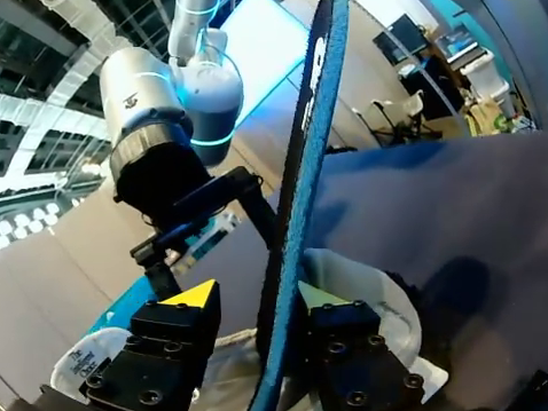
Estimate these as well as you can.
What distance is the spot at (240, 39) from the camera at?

roughly 150.3 cm

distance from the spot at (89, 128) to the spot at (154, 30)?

roughly 297.5 cm

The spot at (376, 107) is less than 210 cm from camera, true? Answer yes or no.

yes

